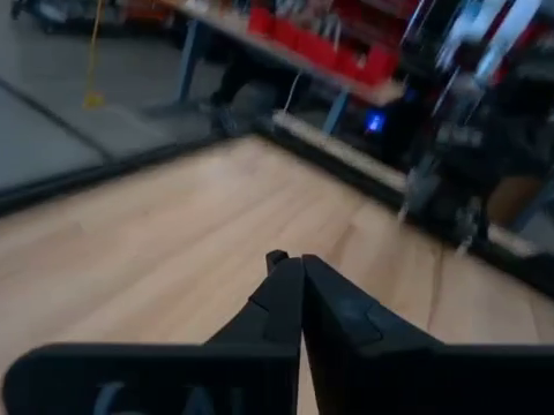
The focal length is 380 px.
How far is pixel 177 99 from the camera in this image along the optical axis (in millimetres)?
2993

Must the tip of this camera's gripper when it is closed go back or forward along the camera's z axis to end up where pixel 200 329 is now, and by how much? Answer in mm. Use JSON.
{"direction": "forward", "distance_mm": 202}

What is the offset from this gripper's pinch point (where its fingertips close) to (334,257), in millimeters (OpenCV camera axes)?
(63, 43, 359)

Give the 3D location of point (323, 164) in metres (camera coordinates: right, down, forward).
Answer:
(0.085, -0.079, 0.690)

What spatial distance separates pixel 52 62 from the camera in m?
2.881

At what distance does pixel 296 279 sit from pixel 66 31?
14.191 ft

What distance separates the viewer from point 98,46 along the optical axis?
356.2 centimetres

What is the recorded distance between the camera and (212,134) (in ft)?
2.036

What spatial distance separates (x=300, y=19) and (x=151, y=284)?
221.4cm

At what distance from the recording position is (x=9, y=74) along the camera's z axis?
2491 millimetres

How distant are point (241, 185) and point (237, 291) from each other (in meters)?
0.211

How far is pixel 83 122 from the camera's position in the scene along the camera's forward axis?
2285mm

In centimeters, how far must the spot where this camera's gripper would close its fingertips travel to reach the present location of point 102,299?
25.3

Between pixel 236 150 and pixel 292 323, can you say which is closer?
pixel 292 323

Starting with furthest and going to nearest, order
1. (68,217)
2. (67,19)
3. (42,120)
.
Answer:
(67,19), (42,120), (68,217)

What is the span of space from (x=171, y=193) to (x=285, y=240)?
0.504 feet

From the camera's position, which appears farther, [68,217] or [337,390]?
[68,217]

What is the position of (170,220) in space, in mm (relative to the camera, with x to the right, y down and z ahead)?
(-120, 15, 417)

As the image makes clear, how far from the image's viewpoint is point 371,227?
0.568 metres

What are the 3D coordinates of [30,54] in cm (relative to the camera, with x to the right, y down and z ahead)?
(-193.8, -120.3, 289.3)

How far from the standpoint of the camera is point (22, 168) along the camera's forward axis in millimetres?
1737

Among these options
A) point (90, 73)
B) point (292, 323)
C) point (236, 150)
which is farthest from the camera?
point (90, 73)

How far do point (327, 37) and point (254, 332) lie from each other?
2.234m

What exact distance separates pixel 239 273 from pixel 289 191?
0.218 m

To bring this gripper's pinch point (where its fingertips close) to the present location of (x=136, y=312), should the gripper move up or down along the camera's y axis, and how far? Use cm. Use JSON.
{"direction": "down", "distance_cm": 6.7}

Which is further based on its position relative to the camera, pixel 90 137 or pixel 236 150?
pixel 90 137

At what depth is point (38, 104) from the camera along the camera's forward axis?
90.19 inches
